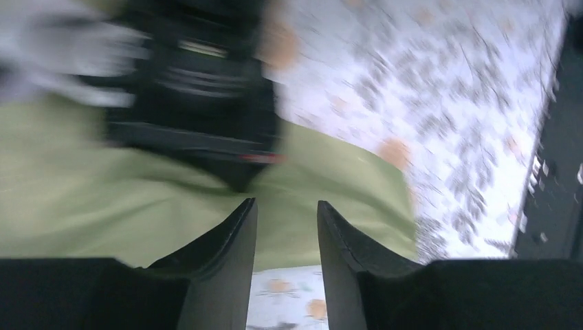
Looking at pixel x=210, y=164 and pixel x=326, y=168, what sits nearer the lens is pixel x=210, y=164.
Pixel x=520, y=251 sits 25.1 centimeters from the camera.
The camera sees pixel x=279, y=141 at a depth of 16.6 centimeters.
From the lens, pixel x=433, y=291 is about 3.7 centimeters away.
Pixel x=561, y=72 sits 24.0 centimeters from the camera.
